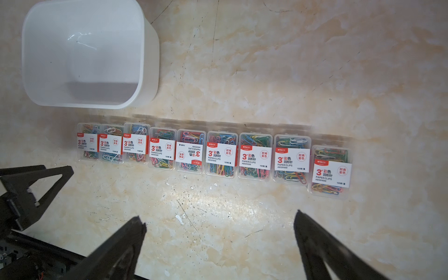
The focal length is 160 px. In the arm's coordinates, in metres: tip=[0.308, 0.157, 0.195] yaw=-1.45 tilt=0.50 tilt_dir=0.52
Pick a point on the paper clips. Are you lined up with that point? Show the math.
Paper clips: pixel (213, 155)
Spot straight below the gripper: (240, 169)
Gap right in the picture ~ -0.044 m
Gap up in the picture ~ 0.020 m
Picture right, in the arm's axes = (cos(yaw), sin(yaw)) = (cos(-1.45), sin(-1.45)) = (0.121, -0.993)
Picture up, in the arm's axes = (-sin(yaw), cos(yaw)) = (0.993, 0.121)
Move = gap right * picture right + gap up * picture up = -0.044 * (0.121, -0.993) + 0.020 * (0.993, 0.121) = (0.015, 0.046) m
Target = tip + move = (0.308, 0.157) + (0.015, 0.046) = (0.323, 0.203) m
Distance to move = sqrt(0.015**2 + 0.046**2) = 0.048 m
Lined up (within 0.02 m)? 0.048 >= 0.02, so no
